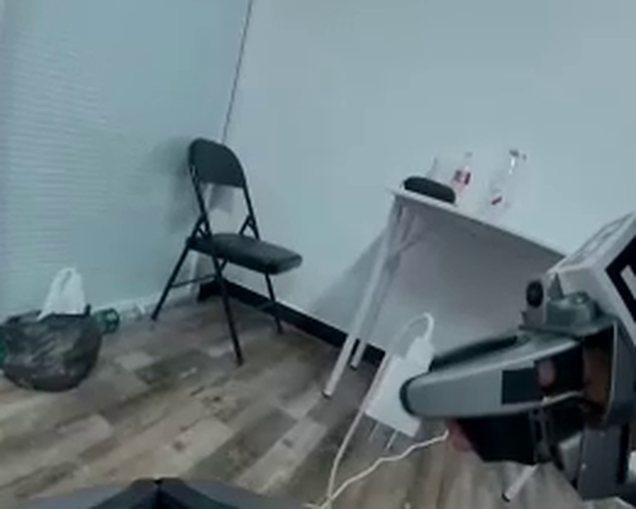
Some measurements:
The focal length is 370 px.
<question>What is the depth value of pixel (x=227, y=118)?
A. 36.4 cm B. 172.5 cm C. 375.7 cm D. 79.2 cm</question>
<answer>B.</answer>
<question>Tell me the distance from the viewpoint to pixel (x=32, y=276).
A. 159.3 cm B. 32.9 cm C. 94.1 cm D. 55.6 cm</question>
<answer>C.</answer>
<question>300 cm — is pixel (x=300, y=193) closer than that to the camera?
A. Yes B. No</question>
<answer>A.</answer>
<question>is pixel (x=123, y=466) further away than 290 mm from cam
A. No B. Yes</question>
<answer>B.</answer>
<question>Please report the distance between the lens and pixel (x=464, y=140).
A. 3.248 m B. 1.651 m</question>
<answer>B.</answer>
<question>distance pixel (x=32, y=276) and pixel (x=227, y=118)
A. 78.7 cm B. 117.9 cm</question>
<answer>B.</answer>
